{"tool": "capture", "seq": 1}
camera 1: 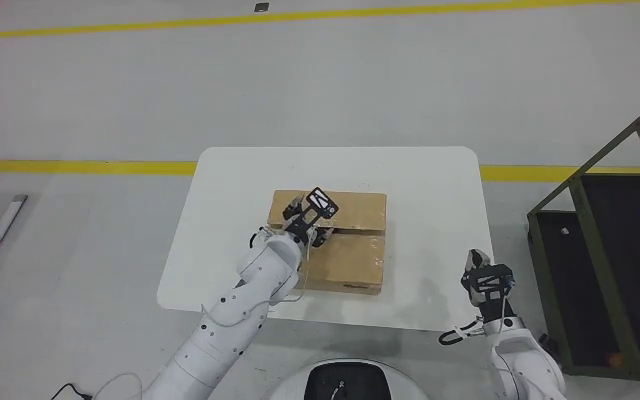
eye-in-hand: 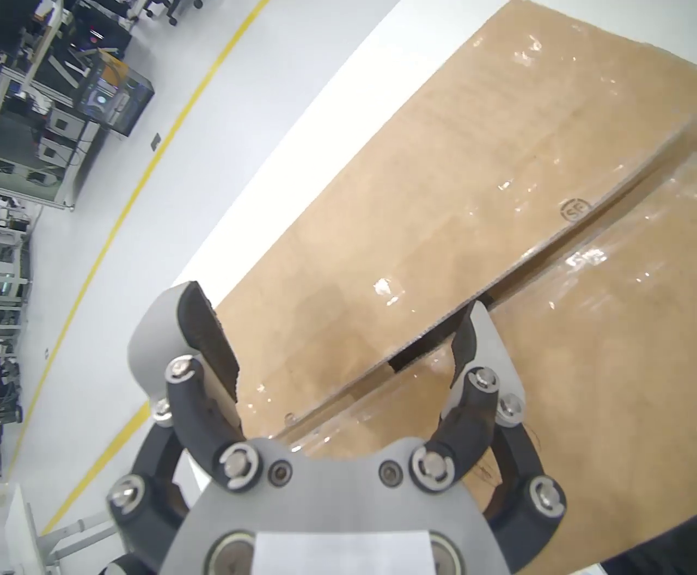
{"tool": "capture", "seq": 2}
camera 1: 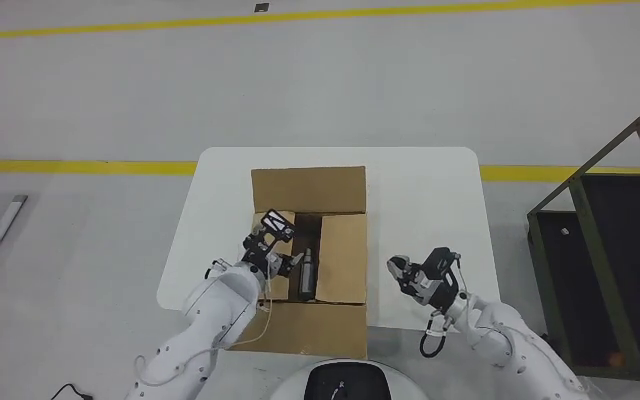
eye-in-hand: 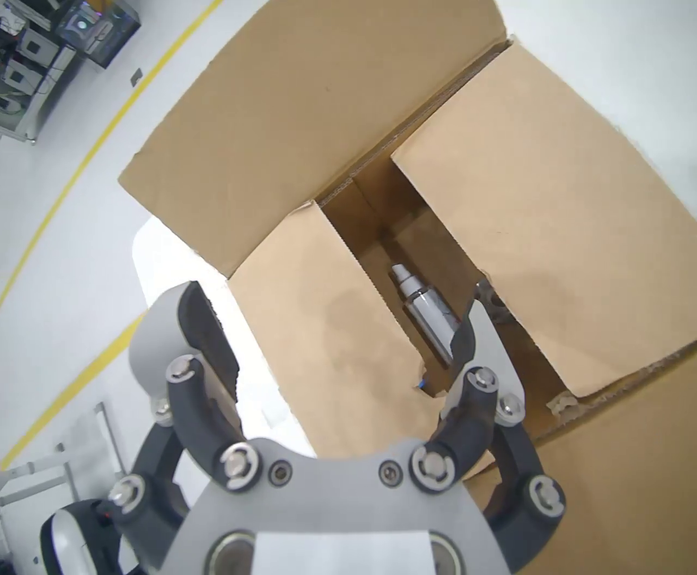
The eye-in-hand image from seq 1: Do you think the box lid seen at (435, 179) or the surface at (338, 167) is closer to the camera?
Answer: the box lid seen at (435, 179)
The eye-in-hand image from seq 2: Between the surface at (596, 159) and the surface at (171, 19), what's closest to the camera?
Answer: the surface at (596, 159)
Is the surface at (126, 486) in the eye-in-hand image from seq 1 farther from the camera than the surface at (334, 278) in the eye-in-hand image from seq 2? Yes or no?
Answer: no
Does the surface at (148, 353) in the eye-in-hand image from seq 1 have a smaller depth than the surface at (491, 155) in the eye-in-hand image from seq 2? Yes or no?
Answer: yes
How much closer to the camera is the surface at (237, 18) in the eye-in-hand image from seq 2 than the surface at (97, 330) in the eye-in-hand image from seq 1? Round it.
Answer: 66 cm
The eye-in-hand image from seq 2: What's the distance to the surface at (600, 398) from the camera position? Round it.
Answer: around 14 cm
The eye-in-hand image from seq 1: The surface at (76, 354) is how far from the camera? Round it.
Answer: around 221 cm
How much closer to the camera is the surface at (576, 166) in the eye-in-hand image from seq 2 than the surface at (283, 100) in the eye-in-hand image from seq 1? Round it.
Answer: 115 cm
